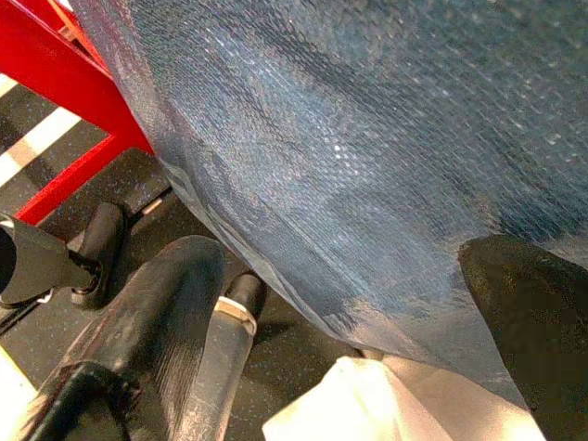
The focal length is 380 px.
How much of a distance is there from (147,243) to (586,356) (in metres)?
0.726

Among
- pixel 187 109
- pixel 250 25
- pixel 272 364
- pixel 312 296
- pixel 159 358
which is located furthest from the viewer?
pixel 272 364

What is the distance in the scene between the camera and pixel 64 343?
2.299 ft

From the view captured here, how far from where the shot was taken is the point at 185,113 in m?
0.186

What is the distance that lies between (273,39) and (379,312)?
0.146m

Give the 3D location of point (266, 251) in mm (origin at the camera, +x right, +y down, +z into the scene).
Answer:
(-19, 21, 260)

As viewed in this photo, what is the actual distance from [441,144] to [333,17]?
38 mm

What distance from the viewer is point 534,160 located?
7.9 cm

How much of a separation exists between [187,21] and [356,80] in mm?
70

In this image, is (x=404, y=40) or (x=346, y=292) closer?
(x=404, y=40)

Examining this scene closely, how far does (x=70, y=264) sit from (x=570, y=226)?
0.621 m

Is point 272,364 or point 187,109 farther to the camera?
point 272,364

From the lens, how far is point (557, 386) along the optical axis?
68 mm

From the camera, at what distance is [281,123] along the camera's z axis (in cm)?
13.1

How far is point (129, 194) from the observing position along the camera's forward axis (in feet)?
2.349

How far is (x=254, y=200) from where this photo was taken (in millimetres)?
206

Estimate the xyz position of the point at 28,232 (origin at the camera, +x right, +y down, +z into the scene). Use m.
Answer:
(-0.309, 0.014, 0.435)

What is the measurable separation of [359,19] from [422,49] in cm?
1.5

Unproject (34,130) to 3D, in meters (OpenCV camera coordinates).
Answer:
(-0.520, -0.180, 0.747)

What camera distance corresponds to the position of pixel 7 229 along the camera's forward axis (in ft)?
1.308

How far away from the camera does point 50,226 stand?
2.376 ft

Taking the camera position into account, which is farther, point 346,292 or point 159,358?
point 346,292

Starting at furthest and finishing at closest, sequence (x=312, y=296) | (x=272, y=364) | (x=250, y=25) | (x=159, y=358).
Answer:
1. (x=272, y=364)
2. (x=312, y=296)
3. (x=250, y=25)
4. (x=159, y=358)
